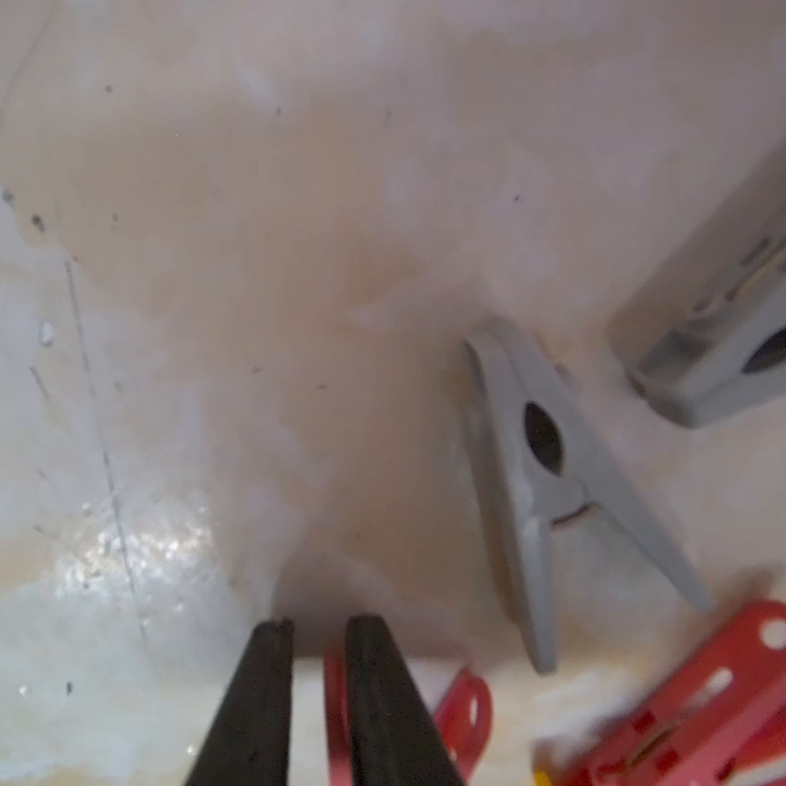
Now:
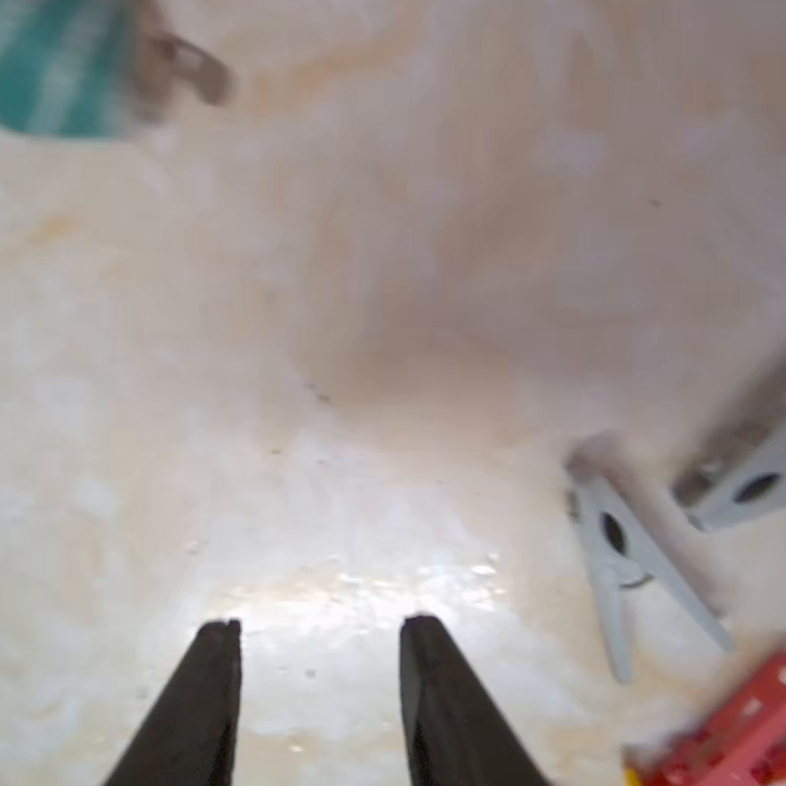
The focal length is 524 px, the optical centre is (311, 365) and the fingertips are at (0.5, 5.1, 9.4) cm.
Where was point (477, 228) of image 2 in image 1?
out of view
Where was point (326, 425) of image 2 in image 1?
[47, 274]
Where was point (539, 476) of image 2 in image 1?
[421, 349]
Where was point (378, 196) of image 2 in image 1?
out of view
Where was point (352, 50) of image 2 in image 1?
out of view
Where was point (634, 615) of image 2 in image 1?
[560, 561]
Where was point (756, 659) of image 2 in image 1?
[723, 609]
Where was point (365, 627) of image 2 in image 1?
[150, 613]
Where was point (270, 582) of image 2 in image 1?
out of view
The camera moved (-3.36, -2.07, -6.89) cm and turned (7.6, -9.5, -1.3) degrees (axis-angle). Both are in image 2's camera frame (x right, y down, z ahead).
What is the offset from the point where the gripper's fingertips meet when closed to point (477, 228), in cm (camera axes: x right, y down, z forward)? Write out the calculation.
In image 1: out of view, so can't triangulate
Estimated depth ≈ 14.8 cm
Right of the camera ≈ 4.7 cm
Down from the camera ≈ -3.6 cm
From the fingertips = (right, down, depth) − fingertips = (4.7, -3.6, 14.8) − (0.5, 5.1, 9.4) = (4.2, -8.7, 5.4) cm
Between the fingers? no
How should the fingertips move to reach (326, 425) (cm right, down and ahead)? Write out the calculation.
In image 1: (47, 274)
Lens distortion: small
Without the rotation = (47, 274) rotated by (-7.6, 9.5, 1.3) degrees = (152, 344)
Parallax in x = 152 − 326 = -174 px
Pixels from centre = 152 − 311 = -159 px
Depth = (focal length × move right − pixels from centre × move ahead) ÷ parallax = (524 × (-3.36) − (-159) × (-6.89)) ÷ (-174) = (-1760.64 − 1095.51) ÷ (-174) = -2856.15 ÷ (-174) = 16.4 cm
Right of the camera = (x − centre x) × depth ÷ focal length = (326 − 311) × 16.4 ÷ 524 = 0.5 cm
Down from the camera = (y − centre y) × depth ÷ focal length = (425 − 365) × 16.4 ÷ 524 = 1.9 cm
From the fingertips = (right, down, depth) − fingertips = (0.5, 1.9, 16.4) − (0.5, 5.1, 9.4) = (0.0, -3.2, 7.0) cm
Between the fingers? no
